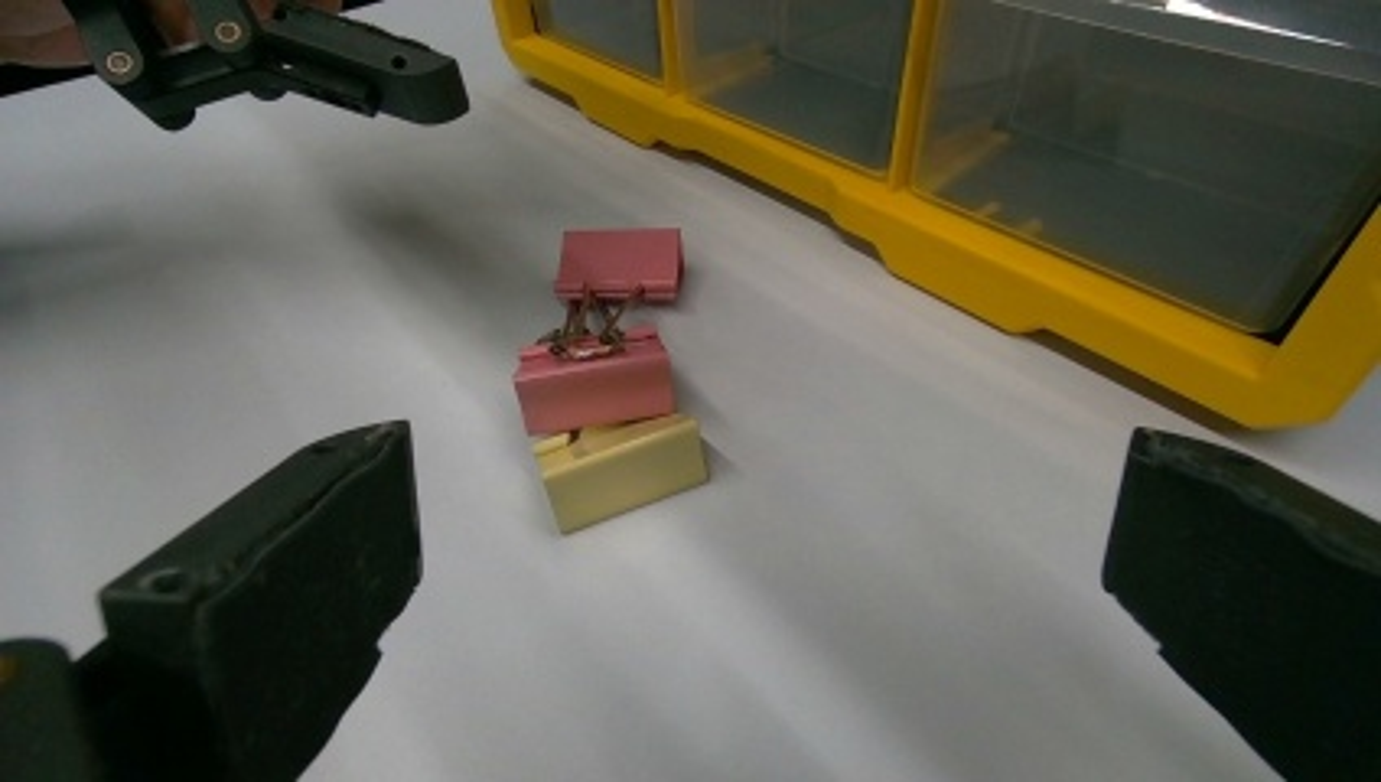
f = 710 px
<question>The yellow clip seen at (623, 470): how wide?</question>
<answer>0.8 in</answer>
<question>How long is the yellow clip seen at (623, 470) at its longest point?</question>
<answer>1.7 in</answer>
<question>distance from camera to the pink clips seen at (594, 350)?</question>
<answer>7.7 in</answer>
